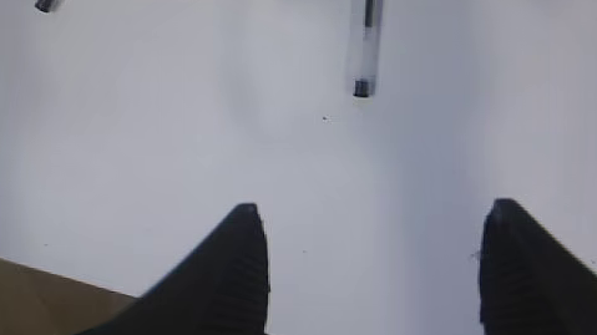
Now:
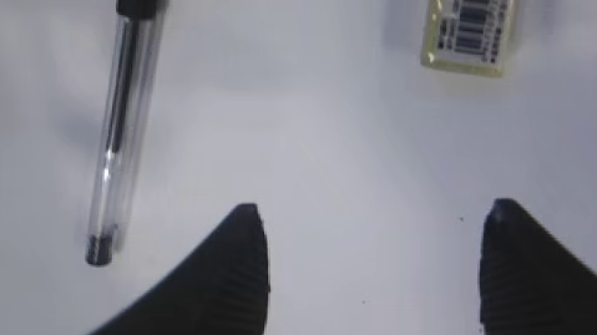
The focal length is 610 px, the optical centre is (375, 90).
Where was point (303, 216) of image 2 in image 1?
[161, 23]
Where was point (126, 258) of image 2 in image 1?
[55, 18]
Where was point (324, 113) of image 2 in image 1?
out of view
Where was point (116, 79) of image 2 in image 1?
out of view
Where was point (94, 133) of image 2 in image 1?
out of view
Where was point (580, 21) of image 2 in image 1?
out of view
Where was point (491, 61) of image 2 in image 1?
out of view
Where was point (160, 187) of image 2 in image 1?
out of view
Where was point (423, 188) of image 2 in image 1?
[228, 27]
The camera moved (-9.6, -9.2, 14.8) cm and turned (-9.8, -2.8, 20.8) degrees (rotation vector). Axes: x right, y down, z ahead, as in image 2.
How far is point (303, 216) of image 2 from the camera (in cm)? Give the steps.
Same point in image 1: (161, 23)
Lens distortion: small
Without the rotation = (161, 23) rotated by (9.8, 2.8, -20.8) degrees = (160, -4)
Disparity in y = -4 - 216 = -220 px
Pixels from centre = -4 - 90 = -94 px
Depth = (focal length × move down - pixels from centre × move ahead) / disparity = (610 × (-9.2) - (-94) × 14.8) / (-220) = (-5612 - (-1391.2)) / (-220) = -4220.8 / (-220) = 19.2 cm
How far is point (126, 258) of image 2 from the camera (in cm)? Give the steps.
Same point in image 1: (55, 18)
Lens distortion: small
Without the rotation = (55, 18) rotated by (9.8, 2.8, -20.8) degrees = (63, 29)
Disparity in y = 29 - 258 = -229 px
Pixels from centre = 29 - 90 = -61 px
Depth = (focal length × move down - pixels from centre × move ahead) / disparity = (610 × (-9.2) - (-61) × 14.8) / (-229) = (-5612 - (-902.8)) / (-229) = -4709.2 / (-229) = 20.6 cm
